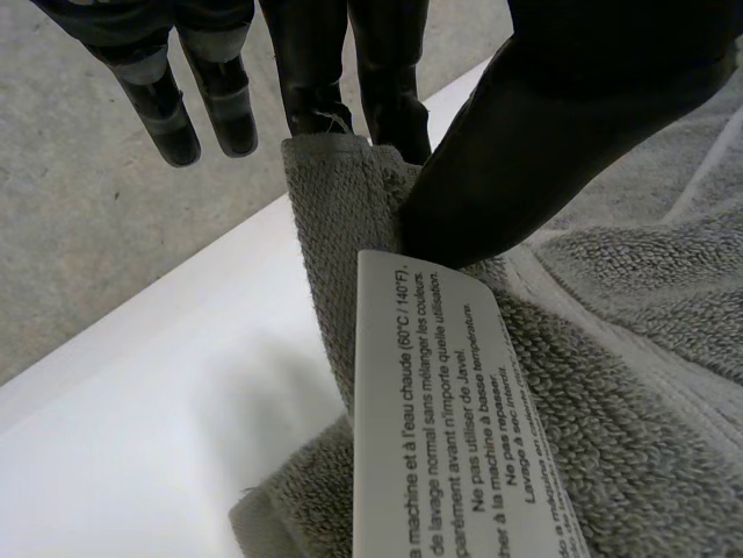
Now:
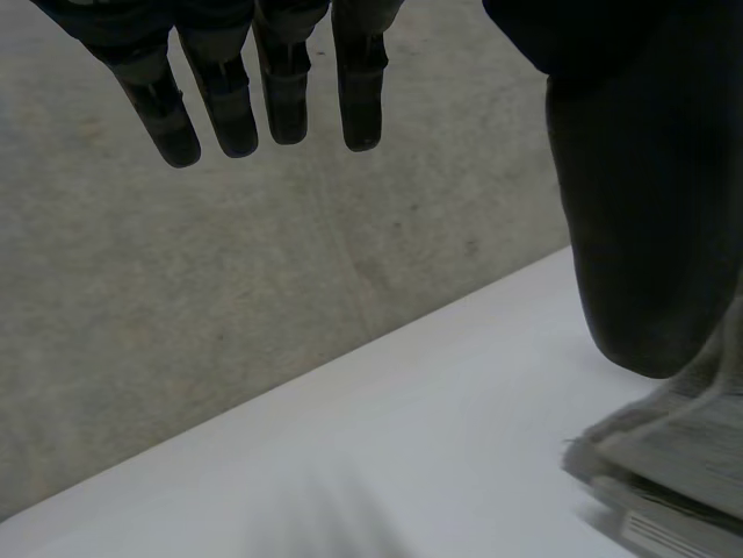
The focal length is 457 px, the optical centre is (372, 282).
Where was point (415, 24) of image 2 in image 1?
out of view
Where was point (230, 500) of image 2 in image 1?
[199, 353]
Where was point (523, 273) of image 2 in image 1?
[456, 85]
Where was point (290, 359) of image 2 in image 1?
[214, 213]
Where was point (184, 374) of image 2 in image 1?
[79, 249]
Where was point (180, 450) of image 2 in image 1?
[104, 335]
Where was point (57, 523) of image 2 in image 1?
out of view
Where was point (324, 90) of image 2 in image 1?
out of view
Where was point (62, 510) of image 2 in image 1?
out of view
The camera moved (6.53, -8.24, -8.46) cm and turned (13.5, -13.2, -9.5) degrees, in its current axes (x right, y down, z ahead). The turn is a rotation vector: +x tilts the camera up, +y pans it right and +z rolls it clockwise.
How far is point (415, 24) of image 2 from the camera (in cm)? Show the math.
In image 1: out of view, so can't triangulate
Estimated depth ≈ 70.4 cm
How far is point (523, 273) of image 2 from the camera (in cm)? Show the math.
In image 1: (456, 85)
Lens distortion: small
With the camera's turn undone = (456, 85) rotated by (-13.5, 13.2, 9.5) degrees = (586, 218)
Shift in x = 586 − 523 = 63 px
Pixels from centre = 586 − 372 = 214 px
Depth = (focal length × move right − pixels from centre × move ahead) ÷ shift = (457 × 6.53 − 214 × (-8.46)) ÷ 63 = (2984.21 − (-1810.44)) ÷ 63 = 4794.65 ÷ 63 = 76.1 cm
